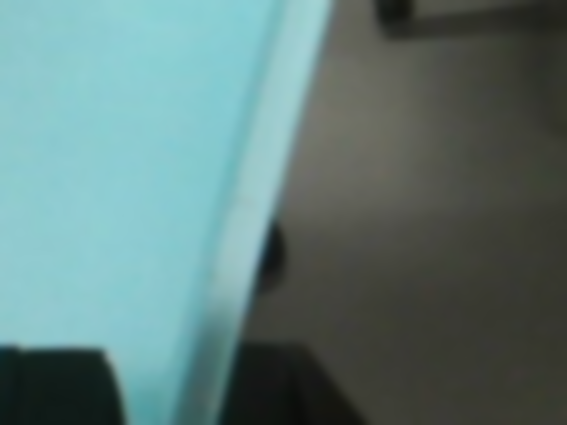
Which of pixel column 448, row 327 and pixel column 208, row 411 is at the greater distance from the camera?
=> The more distant is pixel column 448, row 327.
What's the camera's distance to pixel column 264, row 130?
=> Roughly 0.12 m from the viewpoint.
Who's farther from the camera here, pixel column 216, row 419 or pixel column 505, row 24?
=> pixel column 505, row 24
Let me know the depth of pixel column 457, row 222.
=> Pixel column 457, row 222 sits about 1.41 m away.
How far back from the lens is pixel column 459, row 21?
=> Depth: 1.55 m.
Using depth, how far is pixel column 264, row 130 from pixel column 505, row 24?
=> Straight line: 1.48 m.
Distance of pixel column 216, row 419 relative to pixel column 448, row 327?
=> Close to 1.25 m.
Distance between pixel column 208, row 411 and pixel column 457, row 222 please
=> My estimate is 1.34 m.
